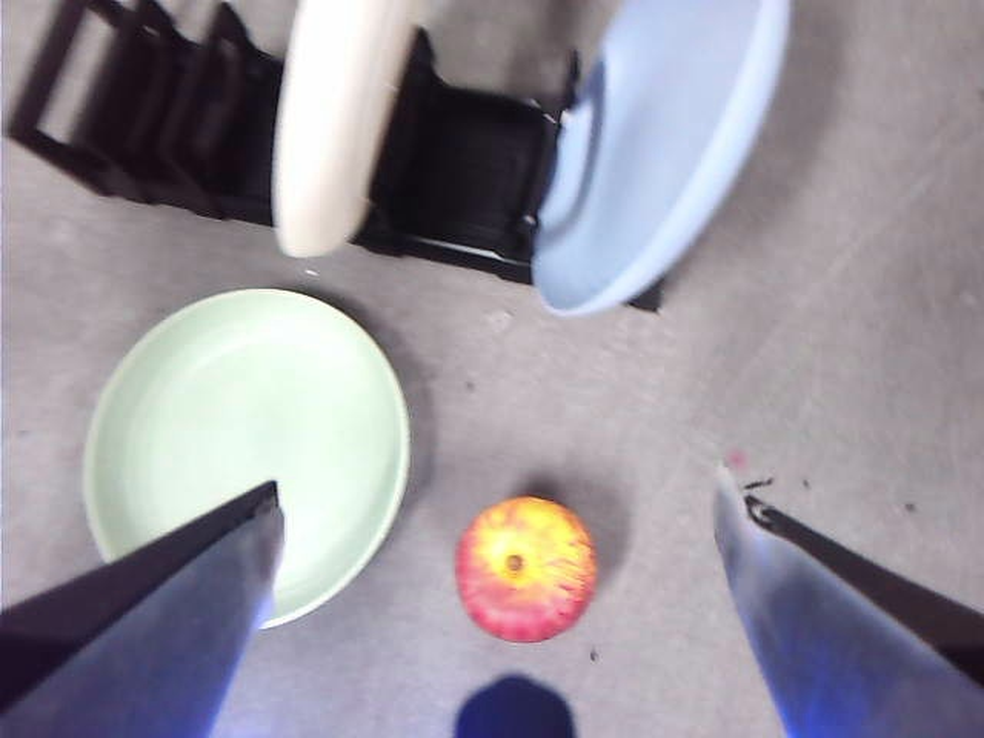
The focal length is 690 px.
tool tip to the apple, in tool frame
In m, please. 0.01 m to the right, 0.14 m down, 0.16 m forward.
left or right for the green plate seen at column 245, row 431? Left.
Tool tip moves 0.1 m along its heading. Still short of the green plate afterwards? Yes.
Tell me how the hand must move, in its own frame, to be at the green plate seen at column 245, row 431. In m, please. 0.16 m to the left, 0.12 m down, 0.27 m forward.
